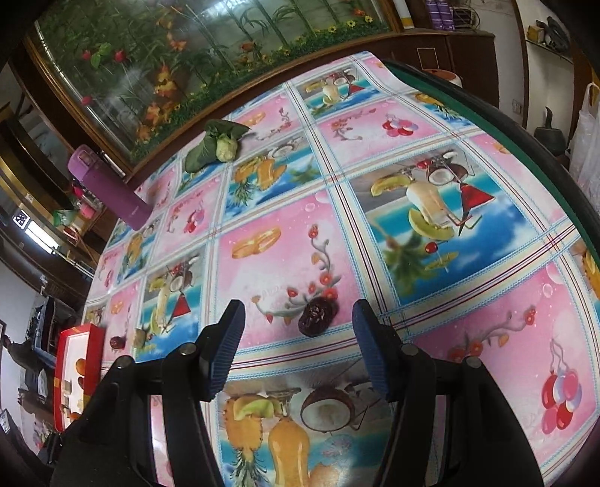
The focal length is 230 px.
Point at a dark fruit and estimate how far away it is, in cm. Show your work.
Position in the image: (319, 311)
Edges: (305, 335), (328, 299)
Size in the image = √((328 - 305)² + (335 - 299)²) = 43 px
Physical size ≈ 2.7 cm
Distance = focal length × physical size / size in the image = 230 × 2.7 / 43 = 14.4 cm
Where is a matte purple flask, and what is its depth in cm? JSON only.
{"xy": [130, 202], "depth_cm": 37.7}
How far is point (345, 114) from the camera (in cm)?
29.1
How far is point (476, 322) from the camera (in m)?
0.101
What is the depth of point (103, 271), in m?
0.406
